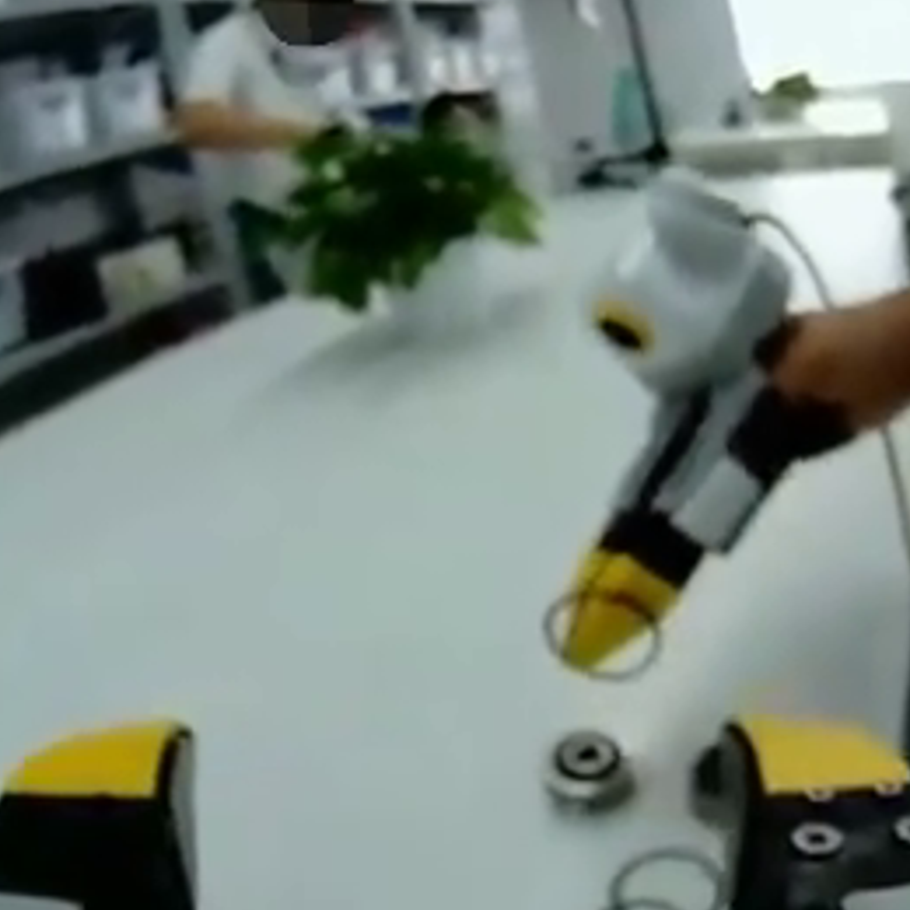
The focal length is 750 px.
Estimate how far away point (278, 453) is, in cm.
75.7
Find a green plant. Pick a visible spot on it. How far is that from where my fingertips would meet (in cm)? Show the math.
Where the fingertips would meet: pixel (462, 734), depth: about 11.6 cm
Green plant: pixel (372, 208), depth: about 88.9 cm
Forward = object depth - fingertip depth = 88.9 - 11.6 = 77.3 cm
Right of the fingertips: about -8.7 cm
Down from the fingertips: about -27.5 cm
Straight-line distance = sqrt(forward^2 + right^2 + down^2) = sqrt(77.3^2 + (-8.7)^2 + (-27.5)^2) = 82.5 cm
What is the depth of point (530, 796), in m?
0.302
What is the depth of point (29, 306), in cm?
220.7
